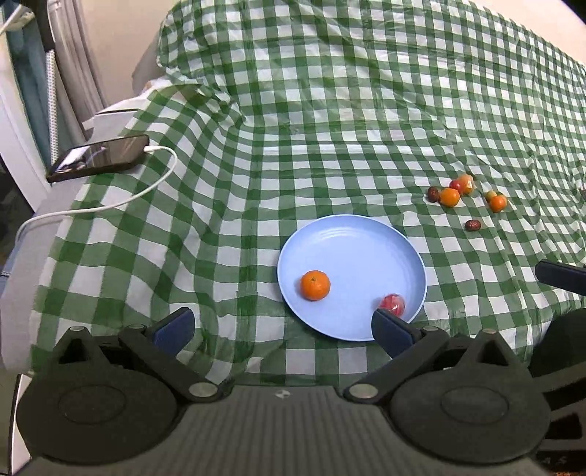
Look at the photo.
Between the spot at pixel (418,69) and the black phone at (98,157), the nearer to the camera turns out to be the black phone at (98,157).
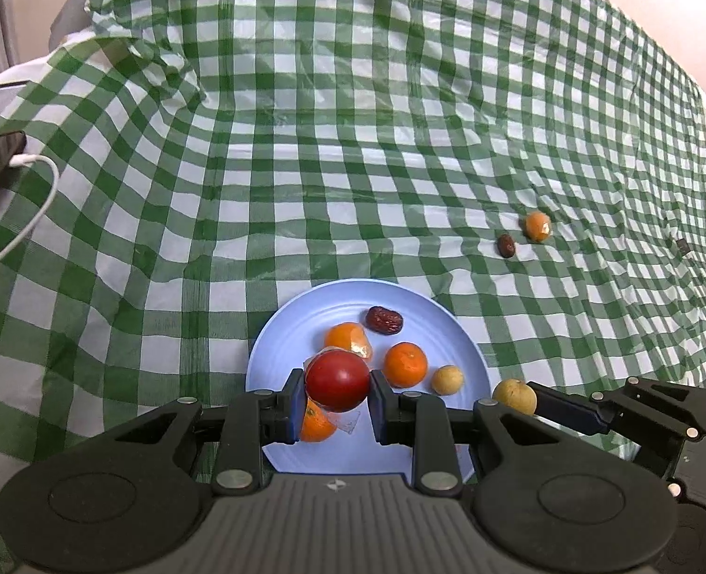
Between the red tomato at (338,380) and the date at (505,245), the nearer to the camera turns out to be the red tomato.
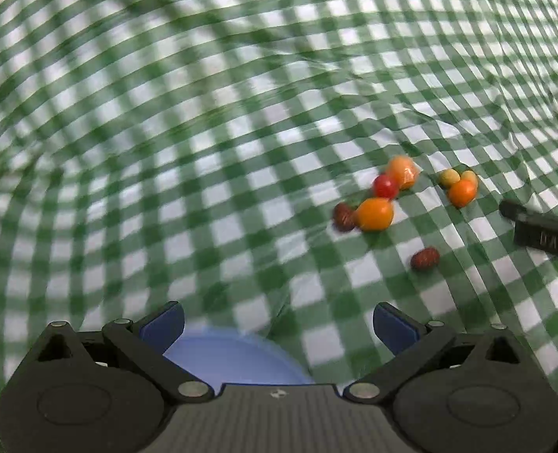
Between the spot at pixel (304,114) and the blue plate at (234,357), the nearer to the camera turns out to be the blue plate at (234,357).
